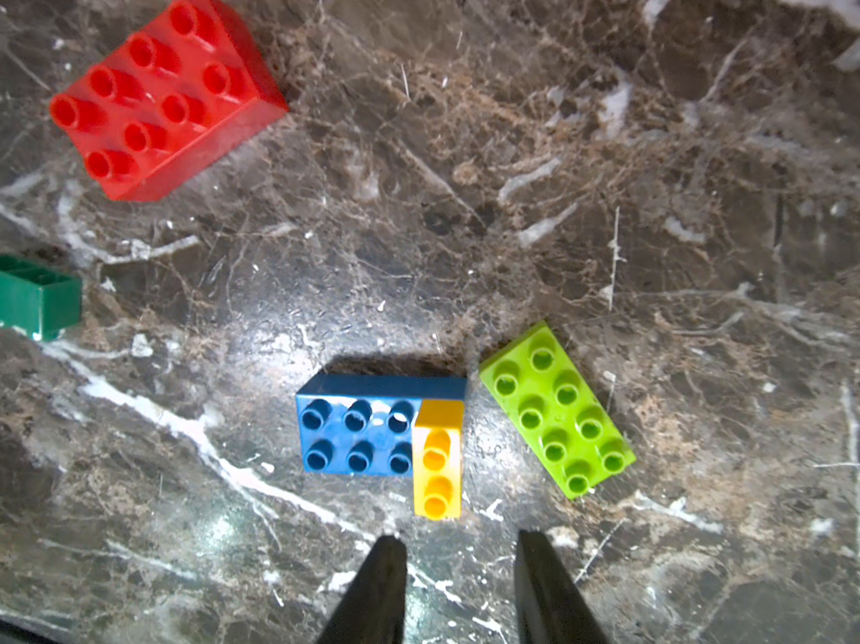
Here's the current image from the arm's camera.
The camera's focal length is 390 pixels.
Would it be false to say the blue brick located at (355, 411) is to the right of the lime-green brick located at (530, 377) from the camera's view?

yes

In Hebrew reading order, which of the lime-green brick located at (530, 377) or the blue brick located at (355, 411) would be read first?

the lime-green brick

